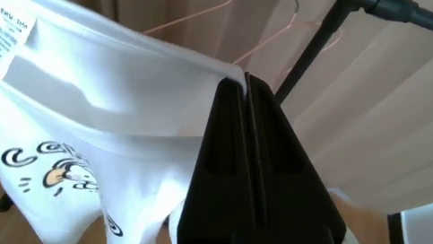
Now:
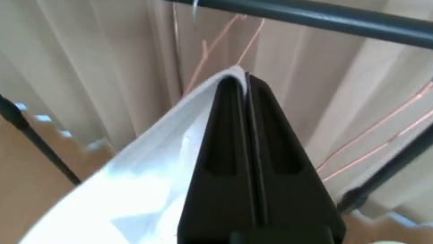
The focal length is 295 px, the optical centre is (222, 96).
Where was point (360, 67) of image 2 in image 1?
[275, 30]
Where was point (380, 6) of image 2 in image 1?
out of view
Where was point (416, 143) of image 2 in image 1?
[292, 75]
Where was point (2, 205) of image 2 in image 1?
out of view
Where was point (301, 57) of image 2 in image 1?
[228, 17]
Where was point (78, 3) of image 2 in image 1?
out of view
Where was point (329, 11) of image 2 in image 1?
out of view
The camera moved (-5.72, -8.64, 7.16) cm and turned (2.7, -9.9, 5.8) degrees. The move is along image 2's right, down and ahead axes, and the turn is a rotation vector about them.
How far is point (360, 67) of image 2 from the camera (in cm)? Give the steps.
In image 1: (275, 30)
Lens distortion: small
Without the rotation = (275, 30) rotated by (-2.7, 9.9, -5.8) degrees = (322, 34)
Parallax in x = 322 - 360 = -38 px
Pixels from centre = 322 - 222 = 100 px
Depth = (focal length · move right - pixels from centre · move ahead) / parallax = (295 · (-5.72) - 100 · 7.16) / (-38) = (-1687.4 - 716) / (-38) = -2403.4 / (-38) = 63.2 cm
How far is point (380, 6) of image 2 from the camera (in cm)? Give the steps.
In image 1: out of view, so can't triangulate
Depth by eye ≈ 50.7 cm
